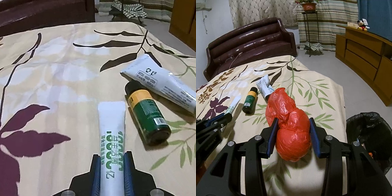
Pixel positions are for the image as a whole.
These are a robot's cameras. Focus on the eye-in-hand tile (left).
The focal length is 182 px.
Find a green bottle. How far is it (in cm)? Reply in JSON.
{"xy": [147, 117], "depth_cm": 15.1}
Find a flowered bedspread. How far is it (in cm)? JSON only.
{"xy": [14, 82], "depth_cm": 20.6}
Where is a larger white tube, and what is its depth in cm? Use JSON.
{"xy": [160, 83], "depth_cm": 18.2}
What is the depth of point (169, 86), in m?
0.18
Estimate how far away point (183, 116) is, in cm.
18.0
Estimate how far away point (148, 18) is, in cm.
194.8
